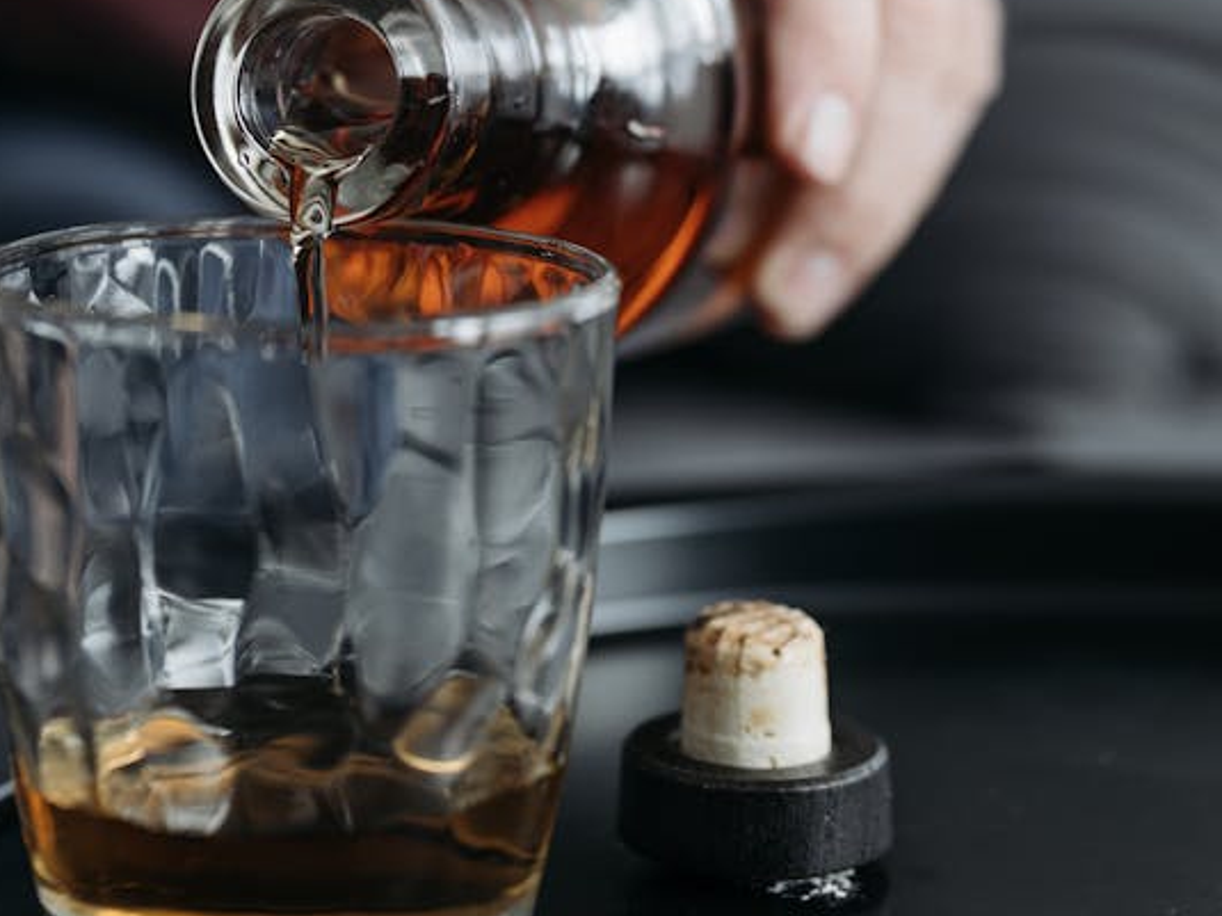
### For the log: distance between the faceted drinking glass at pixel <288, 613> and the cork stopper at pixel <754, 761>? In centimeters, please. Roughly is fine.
That's roughly 9 centimeters.

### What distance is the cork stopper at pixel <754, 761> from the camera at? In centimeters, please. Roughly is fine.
Estimated at 60 centimeters.

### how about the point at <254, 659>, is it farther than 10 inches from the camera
Yep

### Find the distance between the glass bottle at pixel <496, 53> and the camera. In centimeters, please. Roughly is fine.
Somewhere near 62 centimeters.

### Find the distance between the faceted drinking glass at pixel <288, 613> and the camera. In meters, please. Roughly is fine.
Around 0.53 meters.

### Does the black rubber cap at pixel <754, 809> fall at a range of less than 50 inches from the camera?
Yep

